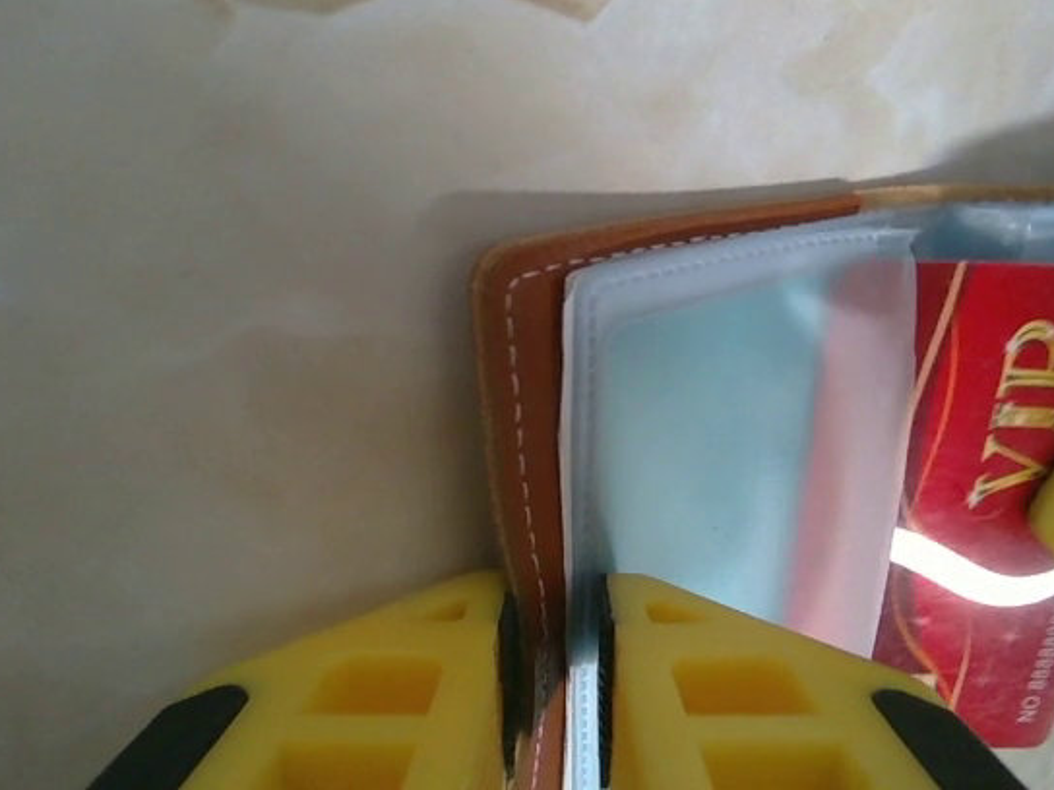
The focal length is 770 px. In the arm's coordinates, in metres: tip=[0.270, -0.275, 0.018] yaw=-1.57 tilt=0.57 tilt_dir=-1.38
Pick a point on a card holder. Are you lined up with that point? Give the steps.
Card holder: pixel (524, 363)
Going straight down, the gripper lands at: (559, 609)
Error right in the picture ≈ -0.005 m
Error up in the picture ≈ 0.034 m
Picture right, in the arm's axes = (cos(yaw), sin(yaw)) = (cos(-1.57), sin(-1.57)) = (0.001, -1.000)
Picture up, in the arm's axes = (-sin(yaw), cos(yaw)) = (1.000, 0.001)
Move = error right × picture right + error up × picture up = -0.005 × (0.001, -1.000) + 0.034 × (1.000, 0.001) = (0.034, 0.005) m
New position = tip + move = (0.270, -0.275) + (0.034, 0.005) = (0.304, -0.270) m
Length of the move = √(0.034² + 0.005²) = 0.034 m
Lined up (within 0.02 m)? 0.034 ≥ 0.02, so no
